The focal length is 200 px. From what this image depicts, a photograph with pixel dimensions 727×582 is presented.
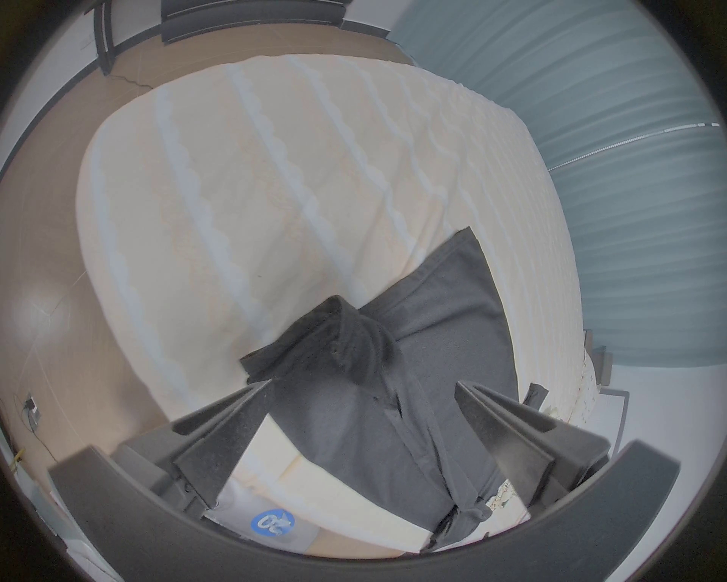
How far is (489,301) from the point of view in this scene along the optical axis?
23.5 cm

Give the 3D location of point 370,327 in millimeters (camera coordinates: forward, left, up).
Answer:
(150, -7, -27)

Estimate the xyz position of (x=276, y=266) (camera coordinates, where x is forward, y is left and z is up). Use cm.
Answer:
(13.6, 6.3, 1.8)

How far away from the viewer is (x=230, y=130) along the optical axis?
117 millimetres

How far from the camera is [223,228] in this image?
12.0 centimetres

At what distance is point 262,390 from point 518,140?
3.058 ft

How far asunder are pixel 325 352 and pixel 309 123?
0.208 meters

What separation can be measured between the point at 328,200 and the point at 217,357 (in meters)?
0.149

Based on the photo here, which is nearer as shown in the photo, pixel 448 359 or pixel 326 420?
pixel 326 420

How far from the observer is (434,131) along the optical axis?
0.759 ft

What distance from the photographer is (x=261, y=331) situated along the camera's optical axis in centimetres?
12.9

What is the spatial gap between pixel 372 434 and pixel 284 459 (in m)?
0.079

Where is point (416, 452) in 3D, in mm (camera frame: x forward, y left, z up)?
(173, -58, -174)

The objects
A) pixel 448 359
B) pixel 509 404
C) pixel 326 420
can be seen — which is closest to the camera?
pixel 509 404

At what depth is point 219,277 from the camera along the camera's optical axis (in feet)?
0.386

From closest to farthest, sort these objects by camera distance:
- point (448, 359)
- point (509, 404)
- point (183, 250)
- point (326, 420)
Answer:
point (509, 404)
point (183, 250)
point (326, 420)
point (448, 359)

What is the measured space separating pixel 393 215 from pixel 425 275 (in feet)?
0.218

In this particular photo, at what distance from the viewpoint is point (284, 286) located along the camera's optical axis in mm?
138

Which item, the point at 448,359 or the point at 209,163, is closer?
the point at 209,163

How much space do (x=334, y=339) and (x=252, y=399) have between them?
0.077 meters

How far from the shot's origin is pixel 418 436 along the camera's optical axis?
0.569 feet

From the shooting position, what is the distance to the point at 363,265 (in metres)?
0.168
